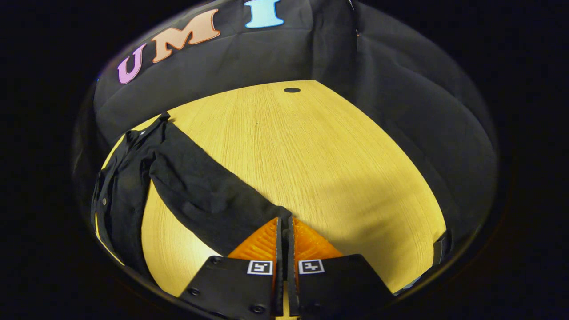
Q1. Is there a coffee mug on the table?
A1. No, there isn't one.

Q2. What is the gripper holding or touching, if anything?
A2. The end of a piece of black clothing.

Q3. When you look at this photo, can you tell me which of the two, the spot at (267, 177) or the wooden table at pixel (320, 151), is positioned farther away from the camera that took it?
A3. Farther: the wooden table at pixel (320, 151)

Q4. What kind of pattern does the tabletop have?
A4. The tabletop has a fine, light wood grain.

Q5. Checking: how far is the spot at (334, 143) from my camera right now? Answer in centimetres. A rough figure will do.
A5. I'd say 23 centimetres.

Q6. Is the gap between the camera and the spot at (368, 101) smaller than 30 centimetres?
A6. no

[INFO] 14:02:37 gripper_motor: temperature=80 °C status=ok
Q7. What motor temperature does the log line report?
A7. The log line reports a motor temperature of 80 °C.

